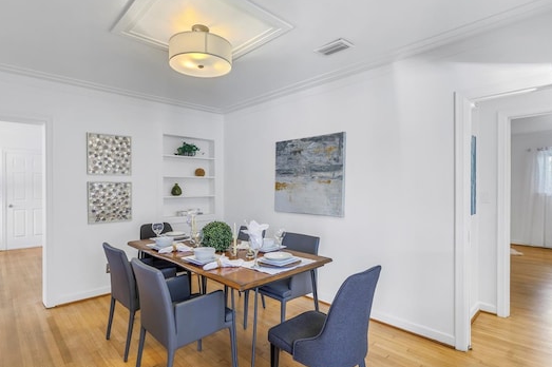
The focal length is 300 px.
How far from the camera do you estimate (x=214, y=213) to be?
192 inches

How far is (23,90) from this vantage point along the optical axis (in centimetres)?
313

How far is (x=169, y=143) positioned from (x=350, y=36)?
10.0 feet

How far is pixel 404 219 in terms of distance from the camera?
287 centimetres

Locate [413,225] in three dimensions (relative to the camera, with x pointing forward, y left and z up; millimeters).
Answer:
(2812, -1252, -385)

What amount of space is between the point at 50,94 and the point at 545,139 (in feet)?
28.7

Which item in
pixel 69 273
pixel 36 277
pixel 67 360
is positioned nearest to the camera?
pixel 67 360

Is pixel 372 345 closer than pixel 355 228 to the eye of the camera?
Yes

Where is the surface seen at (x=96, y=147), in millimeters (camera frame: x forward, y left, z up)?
(3586, 2186, 441)

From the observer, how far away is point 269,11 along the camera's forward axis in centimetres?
212

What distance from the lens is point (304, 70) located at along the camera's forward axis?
3.18 metres

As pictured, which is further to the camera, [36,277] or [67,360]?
[36,277]

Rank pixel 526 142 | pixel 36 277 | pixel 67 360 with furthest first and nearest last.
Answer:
1. pixel 526 142
2. pixel 36 277
3. pixel 67 360

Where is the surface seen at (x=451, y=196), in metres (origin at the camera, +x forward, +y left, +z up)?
(2.61, -1.47, -0.11)

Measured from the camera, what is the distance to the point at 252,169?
4429mm

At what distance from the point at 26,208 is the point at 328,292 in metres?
6.74

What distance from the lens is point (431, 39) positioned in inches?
100

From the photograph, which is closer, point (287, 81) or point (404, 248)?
point (404, 248)

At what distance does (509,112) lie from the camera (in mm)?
3177

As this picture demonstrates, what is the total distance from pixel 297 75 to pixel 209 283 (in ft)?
9.70

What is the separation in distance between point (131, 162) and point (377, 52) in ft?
10.3

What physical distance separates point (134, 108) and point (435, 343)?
422 centimetres

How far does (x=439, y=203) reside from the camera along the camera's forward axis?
2.67 m
